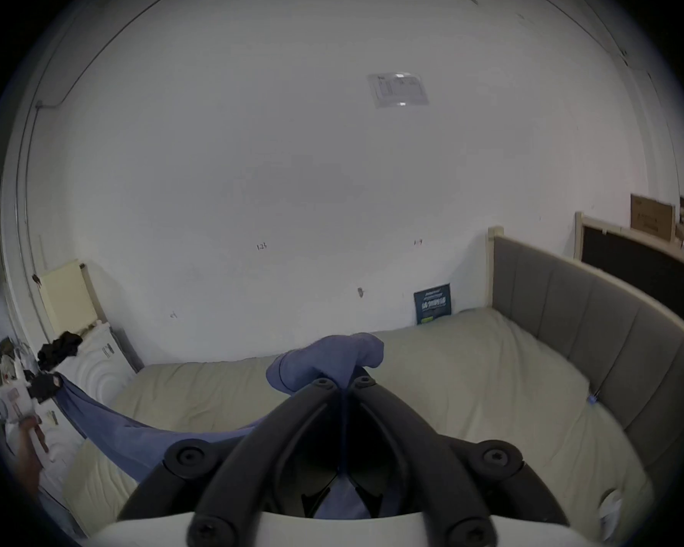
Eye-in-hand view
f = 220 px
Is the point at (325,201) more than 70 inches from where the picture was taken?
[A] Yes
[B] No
[B] No
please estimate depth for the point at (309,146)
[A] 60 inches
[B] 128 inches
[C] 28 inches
[C] 28 inches
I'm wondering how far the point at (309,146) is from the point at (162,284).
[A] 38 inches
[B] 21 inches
[A] 38 inches
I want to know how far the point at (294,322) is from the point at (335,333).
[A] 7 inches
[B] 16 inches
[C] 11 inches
[A] 7 inches
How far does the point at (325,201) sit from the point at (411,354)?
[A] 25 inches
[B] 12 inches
[A] 25 inches
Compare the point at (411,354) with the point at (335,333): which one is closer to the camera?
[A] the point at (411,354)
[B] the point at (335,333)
[A] the point at (411,354)
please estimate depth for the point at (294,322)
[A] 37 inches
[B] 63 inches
[A] 37 inches
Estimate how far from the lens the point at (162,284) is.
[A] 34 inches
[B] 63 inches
[A] 34 inches
